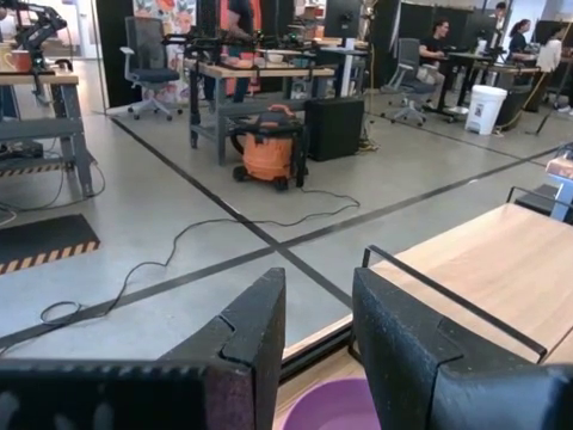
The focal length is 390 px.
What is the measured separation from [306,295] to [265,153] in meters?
1.572

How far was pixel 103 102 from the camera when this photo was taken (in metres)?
4.971

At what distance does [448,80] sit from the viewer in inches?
230.68

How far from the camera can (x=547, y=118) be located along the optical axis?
227.27 inches

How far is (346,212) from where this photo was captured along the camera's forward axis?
9.887 feet

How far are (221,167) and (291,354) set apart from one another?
329.5 centimetres

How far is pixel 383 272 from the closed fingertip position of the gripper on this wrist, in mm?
381

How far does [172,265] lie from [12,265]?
837mm

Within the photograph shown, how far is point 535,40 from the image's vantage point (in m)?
5.358

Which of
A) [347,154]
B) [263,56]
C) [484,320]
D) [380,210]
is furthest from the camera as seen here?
[347,154]

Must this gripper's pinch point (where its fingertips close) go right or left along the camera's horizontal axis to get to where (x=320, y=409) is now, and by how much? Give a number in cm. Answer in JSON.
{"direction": "right", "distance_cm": 2.9}

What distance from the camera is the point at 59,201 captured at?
279.0cm

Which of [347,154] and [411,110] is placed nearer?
[347,154]

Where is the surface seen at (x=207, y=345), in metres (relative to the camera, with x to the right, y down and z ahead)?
(-0.013, 0.021, 0.062)

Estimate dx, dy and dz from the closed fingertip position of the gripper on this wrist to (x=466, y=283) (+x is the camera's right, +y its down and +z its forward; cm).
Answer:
(20.6, 6.3, 35.3)

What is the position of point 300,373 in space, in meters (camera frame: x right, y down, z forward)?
(0.018, 0.209, 0.508)

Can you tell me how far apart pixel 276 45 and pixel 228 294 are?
2.662 m

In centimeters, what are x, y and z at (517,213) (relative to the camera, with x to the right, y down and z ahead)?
(40.0, -0.3, 66.2)

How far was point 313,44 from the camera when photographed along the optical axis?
160.26 inches

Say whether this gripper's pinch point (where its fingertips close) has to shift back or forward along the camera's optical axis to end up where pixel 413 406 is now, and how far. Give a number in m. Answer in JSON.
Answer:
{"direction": "back", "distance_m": 0.042}

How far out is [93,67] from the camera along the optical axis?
16.276ft

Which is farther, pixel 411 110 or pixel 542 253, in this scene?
pixel 411 110

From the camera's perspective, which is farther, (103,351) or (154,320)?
(154,320)

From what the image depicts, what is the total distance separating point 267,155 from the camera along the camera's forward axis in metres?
3.276

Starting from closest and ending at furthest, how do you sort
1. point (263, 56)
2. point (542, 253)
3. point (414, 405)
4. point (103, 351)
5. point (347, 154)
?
point (414, 405) < point (542, 253) < point (103, 351) < point (263, 56) < point (347, 154)

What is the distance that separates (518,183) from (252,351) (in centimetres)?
452.9

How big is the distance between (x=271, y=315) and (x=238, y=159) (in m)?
3.898
